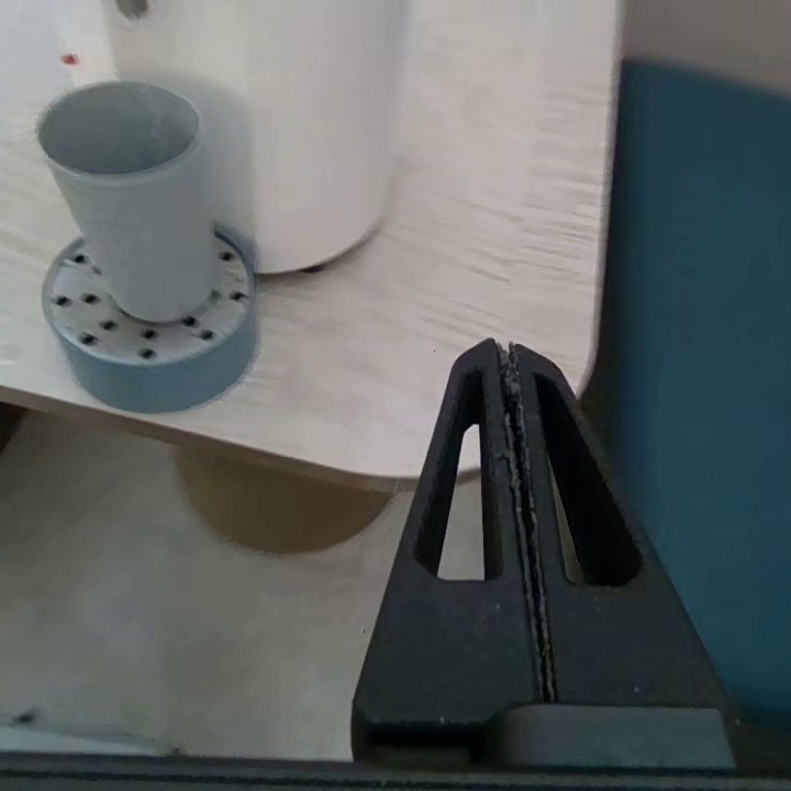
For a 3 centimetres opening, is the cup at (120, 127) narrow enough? Nope.
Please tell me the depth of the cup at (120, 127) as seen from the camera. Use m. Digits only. 0.371
